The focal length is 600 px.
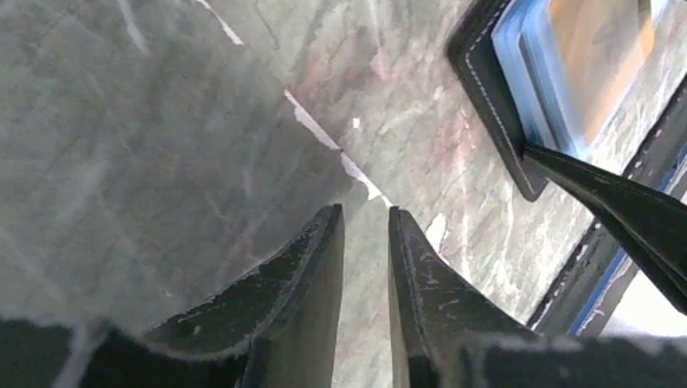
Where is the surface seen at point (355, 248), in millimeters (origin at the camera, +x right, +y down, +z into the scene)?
(4, 15, 174)

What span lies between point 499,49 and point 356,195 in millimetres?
58

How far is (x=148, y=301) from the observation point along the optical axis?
131 millimetres

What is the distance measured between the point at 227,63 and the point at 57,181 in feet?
0.121

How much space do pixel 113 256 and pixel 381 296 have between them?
0.314 feet

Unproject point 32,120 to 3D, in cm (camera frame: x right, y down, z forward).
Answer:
(-4.9, -1.2, 9.8)

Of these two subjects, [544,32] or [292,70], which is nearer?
[292,70]

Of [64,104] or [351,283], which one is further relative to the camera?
[351,283]

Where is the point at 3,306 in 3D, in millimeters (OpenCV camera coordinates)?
(-59, 19, 110)

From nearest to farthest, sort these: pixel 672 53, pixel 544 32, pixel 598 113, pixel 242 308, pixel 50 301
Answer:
pixel 242 308 < pixel 50 301 < pixel 544 32 < pixel 598 113 < pixel 672 53

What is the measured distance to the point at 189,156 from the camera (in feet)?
0.399

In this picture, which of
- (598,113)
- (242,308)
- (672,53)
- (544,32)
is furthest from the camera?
(672,53)

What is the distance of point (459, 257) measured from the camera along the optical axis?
220 mm

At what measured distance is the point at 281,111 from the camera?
13.2 cm

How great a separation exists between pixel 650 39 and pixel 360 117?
0.146 m

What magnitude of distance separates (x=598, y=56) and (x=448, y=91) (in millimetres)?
67

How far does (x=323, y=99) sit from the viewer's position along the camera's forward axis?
13.9cm

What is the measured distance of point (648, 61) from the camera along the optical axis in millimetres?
272

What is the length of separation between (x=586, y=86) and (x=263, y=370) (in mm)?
175

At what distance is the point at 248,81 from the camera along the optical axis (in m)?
0.123

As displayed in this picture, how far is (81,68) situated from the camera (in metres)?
0.100

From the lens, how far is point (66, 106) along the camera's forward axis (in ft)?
0.331
